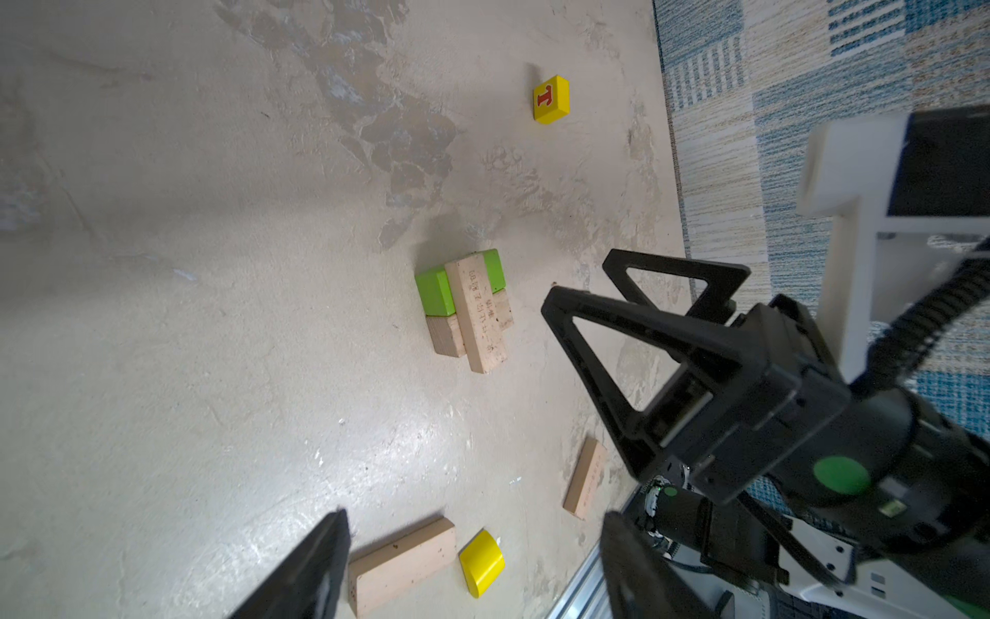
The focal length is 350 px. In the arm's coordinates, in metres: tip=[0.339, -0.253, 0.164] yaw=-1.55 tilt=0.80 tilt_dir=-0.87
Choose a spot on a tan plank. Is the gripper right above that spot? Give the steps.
Tan plank: at (383, 574)
Where the gripper would land: (316, 389)
Error right in the picture ≈ 0.035 m
Error up in the picture ≈ -0.114 m
Picture right, in the arm's axes = (cos(yaw), sin(yaw)) = (cos(-1.55), sin(-1.55)) = (0.021, -1.000)
Picture up, in the arm's axes = (-sin(yaw), cos(yaw)) = (1.000, 0.021)
Move = error right × picture right + error up × picture up = 0.035 × (0.021, -1.000) + (-0.114) × (1.000, 0.021) = (-0.113, -0.037) m
Target = tip + move = (0.339, -0.253) + (-0.113, -0.037) = (0.226, -0.290) m
Length of the move = √((-0.113)² + (-0.037)²) = 0.119 m
Lined up (within 0.02 m)? 0.119 ≥ 0.02, so no
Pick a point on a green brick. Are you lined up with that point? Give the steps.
Green brick: at (431, 280)
Where the gripper would land: (316, 389)
Error right in the picture ≈ 0.070 m
Error up in the picture ≈ 0.063 m
Picture right, in the arm's axes = (cos(yaw), sin(yaw)) = (cos(-1.55), sin(-1.55)) = (0.021, -1.000)
Picture up, in the arm's axes = (-sin(yaw), cos(yaw)) = (1.000, 0.021)
Move = error right × picture right + error up × picture up = 0.070 × (0.021, -1.000) + 0.063 × (1.000, 0.021) = (0.064, -0.069) m
Target = tip + move = (0.339, -0.253) + (0.064, -0.069) = (0.403, -0.322) m
Length of the move = √(0.064² + (-0.069)²) = 0.094 m
Lined up (within 0.02 m)? 0.094 ≥ 0.02, so no
